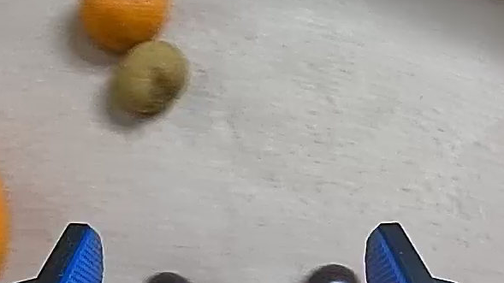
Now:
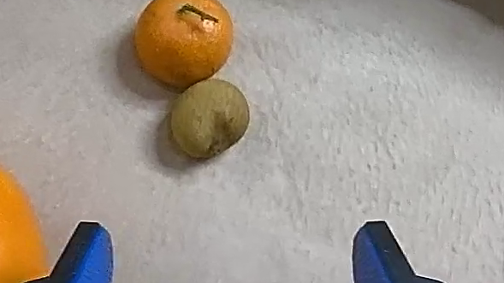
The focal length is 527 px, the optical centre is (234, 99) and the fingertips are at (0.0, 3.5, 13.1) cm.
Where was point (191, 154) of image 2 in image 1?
[138, 110]
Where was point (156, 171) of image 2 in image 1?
[107, 129]
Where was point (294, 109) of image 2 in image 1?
[233, 65]
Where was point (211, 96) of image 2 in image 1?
[149, 54]
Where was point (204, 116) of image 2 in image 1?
[145, 74]
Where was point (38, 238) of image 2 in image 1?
[4, 199]
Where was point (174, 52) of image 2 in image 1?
[113, 18]
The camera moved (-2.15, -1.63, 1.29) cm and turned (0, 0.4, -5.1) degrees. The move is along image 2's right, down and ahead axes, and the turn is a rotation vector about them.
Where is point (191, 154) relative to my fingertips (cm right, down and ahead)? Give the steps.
In image 1: (138, 110)
Lens distortion: small
Without the rotation = (138, 110) rotated by (0, -0.4, 5.1) degrees = (134, 101)
Parallax in x = 134 − 191 = -57 px
Pixels from centre = 134 − 234 = -100 px
Depth = (focal length × move right − pixels from centre × move ahead) ÷ parallax = (527 × (-2.15) − (-100) × 1.29) ÷ (-57) = (-1133.05 − (-129)) ÷ (-57) = -1004.05 ÷ (-57) = 17.6 cm
Right of the camera = (x − centre x) × depth ÷ focal length = (191 − 234) × 17.6 ÷ 527 = -1.4 cm
Down from the camera = (y − centre y) × depth ÷ focal length = (154 − 99) × 17.6 ÷ 527 = 1.8 cm
Offset = (right, down, depth) − fingertips = (-1.4, 1.8, 17.6) − (0.0, 3.5, 13.1) = (-1.4, -1.7, 4.5) cm
Would the fingertips close on that exact spot? no
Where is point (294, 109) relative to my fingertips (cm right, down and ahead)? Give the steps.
In image 1: (233, 65)
Lens distortion: small
Without the rotation = (233, 65) rotated by (0, -0.4, 5.1) degrees = (232, 65)
Parallax in x = 232 − 294 = -62 px
Pixels from centre = 232 − 234 = -2 px
Depth = (focal length × move right − pixels from centre × move ahead) ÷ parallax = (527 × (-2.15) − (-2) × 1.29) ÷ (-62) = (-1133.05 − (-2.58)) ÷ (-62) = -1130.47 ÷ (-62) = 18.2 cm
Right of the camera = (x − centre x) × depth ÷ focal length = (294 − 234) × 18.2 ÷ 527 = 2.1 cm
Down from the camera = (y − centre y) × depth ÷ focal length = (109 − 99) × 18.2 ÷ 527 = 0.3 cm
Offset = (right, down, depth) − fingertips = (2.1, 0.3, 18.2) − (0.0, 3.5, 13.1) = (2.1, -3.2, 5.1) cm
Would the fingertips close on that exact spot? no
